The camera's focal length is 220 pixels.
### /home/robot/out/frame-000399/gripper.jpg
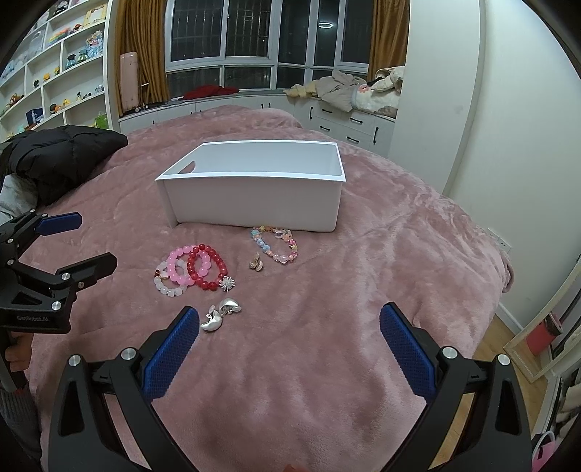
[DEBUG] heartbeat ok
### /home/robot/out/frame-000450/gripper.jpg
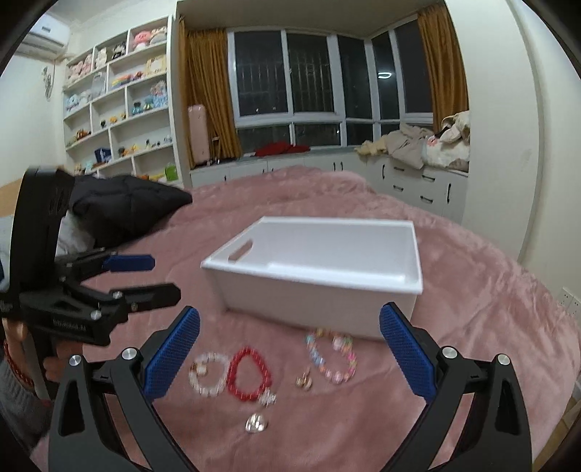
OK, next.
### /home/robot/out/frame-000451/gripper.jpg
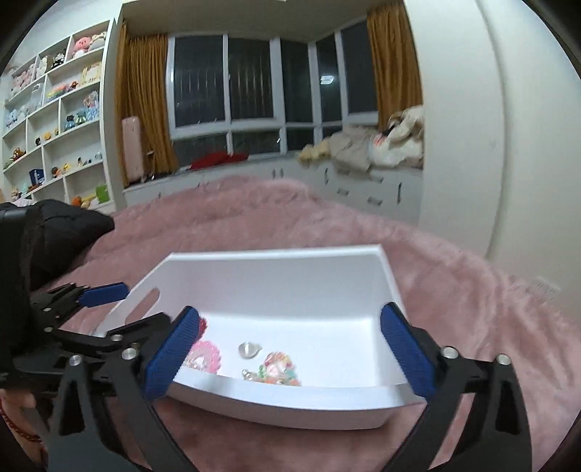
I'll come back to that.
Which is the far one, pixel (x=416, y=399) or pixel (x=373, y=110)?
Pixel (x=373, y=110).
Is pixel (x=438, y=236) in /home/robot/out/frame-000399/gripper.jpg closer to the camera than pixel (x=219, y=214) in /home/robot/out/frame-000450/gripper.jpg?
Yes.
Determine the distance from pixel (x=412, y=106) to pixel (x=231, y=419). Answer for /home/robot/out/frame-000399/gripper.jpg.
125.2 cm.
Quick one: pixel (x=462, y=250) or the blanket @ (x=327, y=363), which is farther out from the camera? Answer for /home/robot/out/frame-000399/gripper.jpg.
Pixel (x=462, y=250).
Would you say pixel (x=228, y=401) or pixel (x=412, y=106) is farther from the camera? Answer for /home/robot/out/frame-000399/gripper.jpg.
Pixel (x=412, y=106).
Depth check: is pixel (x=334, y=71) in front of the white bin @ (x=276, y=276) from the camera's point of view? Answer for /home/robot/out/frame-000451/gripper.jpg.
No.
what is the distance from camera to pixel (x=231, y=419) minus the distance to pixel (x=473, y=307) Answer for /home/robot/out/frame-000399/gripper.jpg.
-7.3 cm.
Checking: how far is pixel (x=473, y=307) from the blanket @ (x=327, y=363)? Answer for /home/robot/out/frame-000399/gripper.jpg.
20.5 cm.
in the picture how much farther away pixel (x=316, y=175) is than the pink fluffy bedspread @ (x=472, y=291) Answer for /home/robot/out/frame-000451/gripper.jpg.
181.7 cm.
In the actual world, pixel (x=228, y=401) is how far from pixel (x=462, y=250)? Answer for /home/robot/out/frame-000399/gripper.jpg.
39.2 cm.
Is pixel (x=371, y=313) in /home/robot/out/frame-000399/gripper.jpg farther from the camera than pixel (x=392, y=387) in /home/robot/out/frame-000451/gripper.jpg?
Yes.
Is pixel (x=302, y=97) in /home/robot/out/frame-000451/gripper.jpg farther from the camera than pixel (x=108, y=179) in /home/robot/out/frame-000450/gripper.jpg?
Yes.
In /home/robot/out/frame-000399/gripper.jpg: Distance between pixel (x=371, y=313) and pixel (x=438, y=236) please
22.5 cm.
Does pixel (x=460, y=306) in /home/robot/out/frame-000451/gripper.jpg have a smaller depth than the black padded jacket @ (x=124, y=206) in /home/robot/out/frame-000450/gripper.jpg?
Yes.
